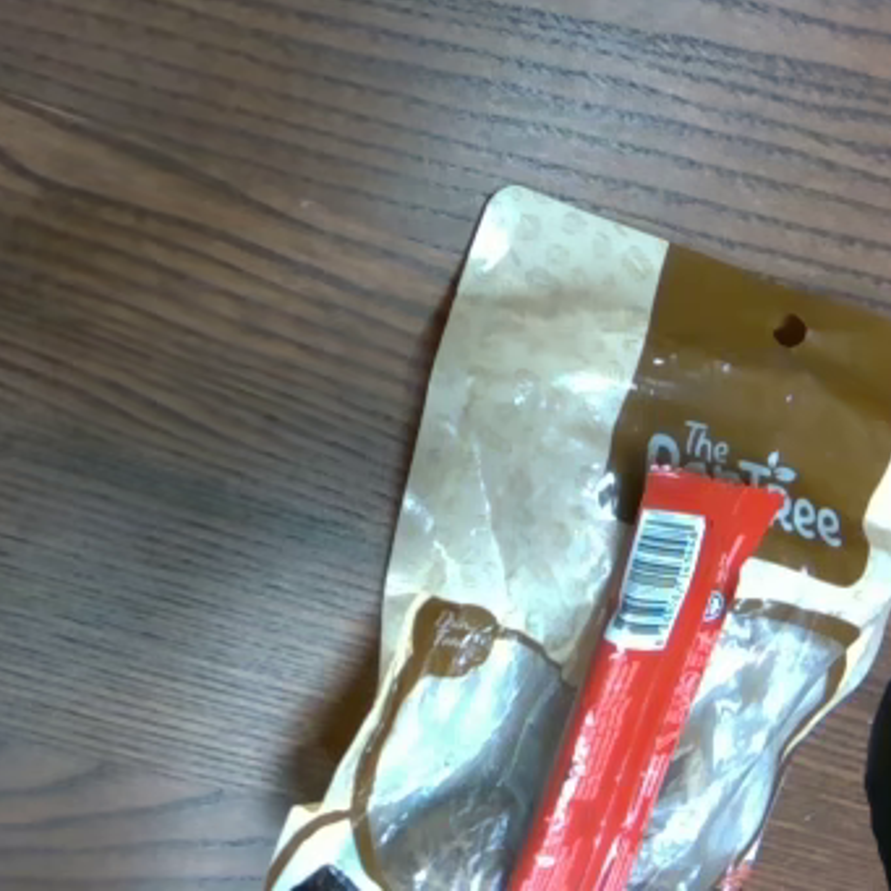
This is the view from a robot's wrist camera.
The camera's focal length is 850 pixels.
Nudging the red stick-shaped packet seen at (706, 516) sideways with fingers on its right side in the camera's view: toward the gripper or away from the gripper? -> toward the gripper
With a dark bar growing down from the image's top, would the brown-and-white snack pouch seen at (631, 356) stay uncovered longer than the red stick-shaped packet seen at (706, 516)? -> no
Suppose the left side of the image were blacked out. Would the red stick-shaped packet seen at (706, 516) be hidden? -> no
